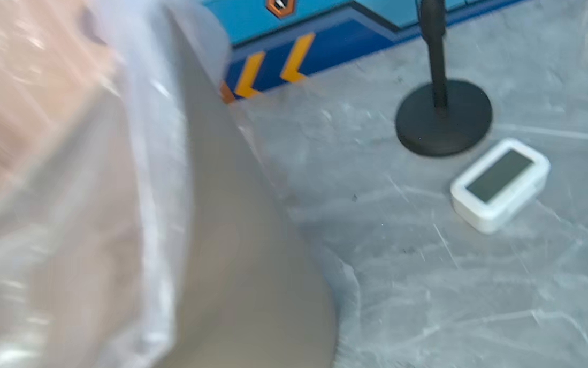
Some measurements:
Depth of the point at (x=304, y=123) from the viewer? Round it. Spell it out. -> fifty-three centimetres
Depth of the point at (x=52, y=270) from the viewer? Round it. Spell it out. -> ten centimetres
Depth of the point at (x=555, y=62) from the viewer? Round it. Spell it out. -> forty-one centimetres
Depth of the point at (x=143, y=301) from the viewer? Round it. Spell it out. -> eleven centimetres
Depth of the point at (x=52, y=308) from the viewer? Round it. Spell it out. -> ten centimetres
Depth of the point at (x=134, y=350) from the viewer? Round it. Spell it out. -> eleven centimetres
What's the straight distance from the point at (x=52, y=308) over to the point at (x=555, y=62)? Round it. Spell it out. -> fifty-two centimetres
